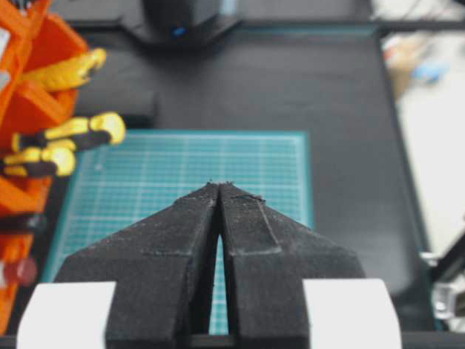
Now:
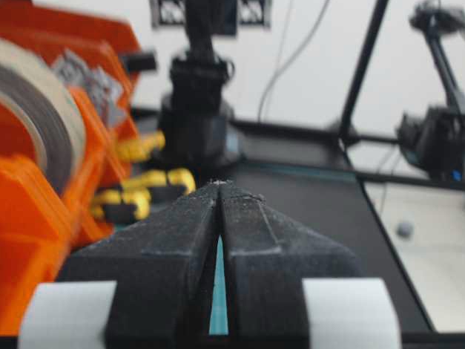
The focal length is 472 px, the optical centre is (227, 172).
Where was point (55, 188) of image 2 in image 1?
out of view
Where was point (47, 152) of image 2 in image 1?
out of view
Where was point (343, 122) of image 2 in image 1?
out of view
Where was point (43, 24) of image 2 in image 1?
out of view
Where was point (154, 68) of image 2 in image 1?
out of view
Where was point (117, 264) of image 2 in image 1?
on the gripper
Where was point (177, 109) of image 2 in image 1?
out of view
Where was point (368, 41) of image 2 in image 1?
out of view
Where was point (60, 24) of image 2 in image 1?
out of view
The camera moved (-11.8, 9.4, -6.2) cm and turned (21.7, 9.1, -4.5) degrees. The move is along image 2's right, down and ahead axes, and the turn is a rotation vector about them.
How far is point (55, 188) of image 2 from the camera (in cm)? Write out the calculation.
Match in image 1: out of view, so can't triangulate
Depth by eye: about 26.9 cm
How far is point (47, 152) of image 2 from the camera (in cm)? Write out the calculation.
Match in image 1: out of view, so can't triangulate
Depth by eye: about 25.8 cm
